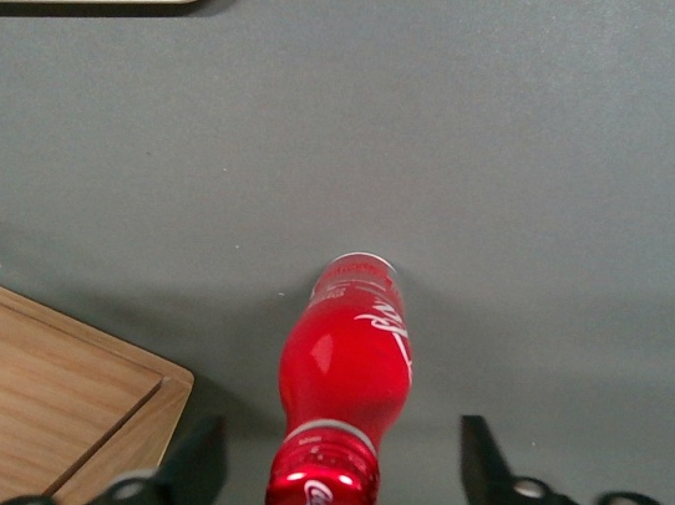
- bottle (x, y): column 343, row 365
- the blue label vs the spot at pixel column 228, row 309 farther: no blue label in this image
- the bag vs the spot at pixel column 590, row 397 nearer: can't see any bag
